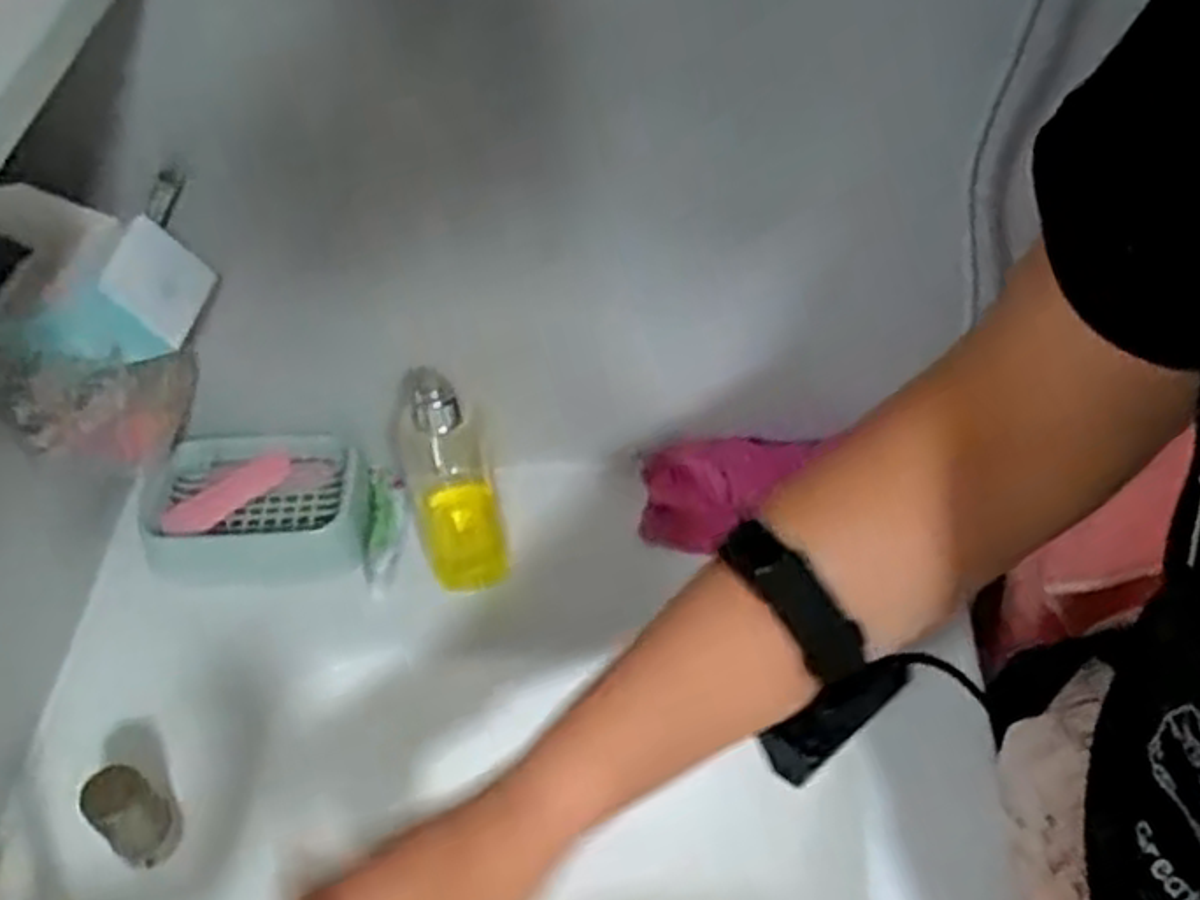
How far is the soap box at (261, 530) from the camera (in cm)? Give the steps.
Endpoints: (139, 511), (372, 511)
Physical size ~ 14.0 cm
Size in pixels = 372 - 139 = 233 px
Focal length ~ 1070 px
Depth = focal length * physical size / size in pixels = 1070 * 14.0 / 233 = 64.3 cm
